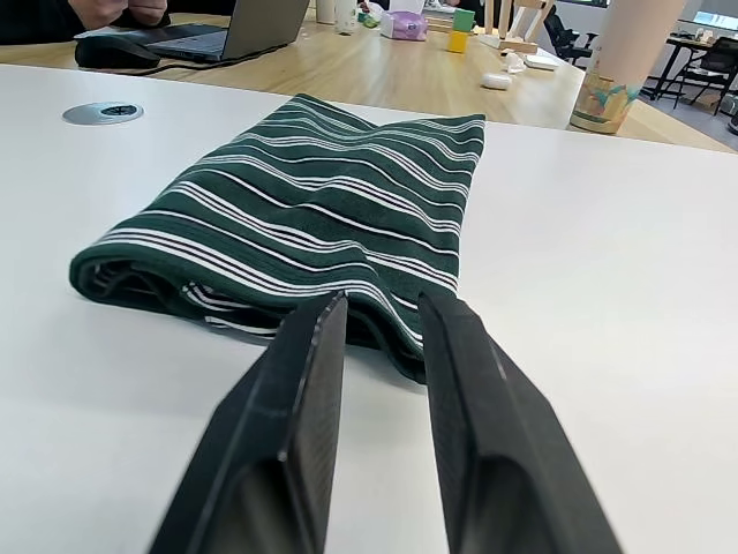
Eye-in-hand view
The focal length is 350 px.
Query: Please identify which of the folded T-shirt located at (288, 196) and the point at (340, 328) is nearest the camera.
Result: the point at (340, 328)
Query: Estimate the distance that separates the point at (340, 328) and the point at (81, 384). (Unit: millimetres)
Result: 98 millimetres
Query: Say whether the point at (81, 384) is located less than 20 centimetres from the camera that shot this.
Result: yep
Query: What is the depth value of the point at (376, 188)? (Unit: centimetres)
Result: 20.1 centimetres
